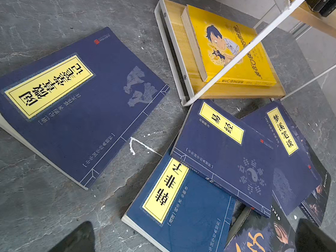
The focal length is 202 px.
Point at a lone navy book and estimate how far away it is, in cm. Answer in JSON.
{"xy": [83, 122], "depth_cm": 23.8}
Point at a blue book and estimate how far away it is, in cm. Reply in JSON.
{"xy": [189, 229], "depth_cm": 24.9}
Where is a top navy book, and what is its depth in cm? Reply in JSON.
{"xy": [223, 160], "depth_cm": 32.3}
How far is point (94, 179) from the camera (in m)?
0.223
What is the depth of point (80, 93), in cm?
24.7
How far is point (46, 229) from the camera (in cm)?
19.2
